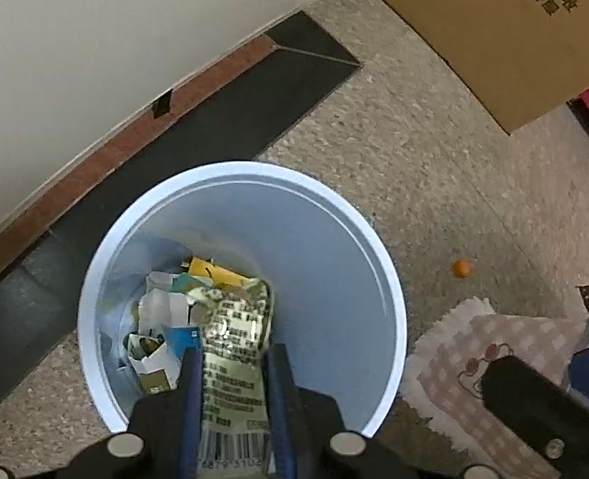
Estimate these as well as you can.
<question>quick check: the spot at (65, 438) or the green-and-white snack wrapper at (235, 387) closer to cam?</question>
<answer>The green-and-white snack wrapper at (235, 387).</answer>
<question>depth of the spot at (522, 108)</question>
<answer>Around 83.0 centimetres.</answer>
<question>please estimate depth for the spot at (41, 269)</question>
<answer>Around 47.7 centimetres.</answer>
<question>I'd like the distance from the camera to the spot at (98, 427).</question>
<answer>Around 45.5 centimetres.</answer>
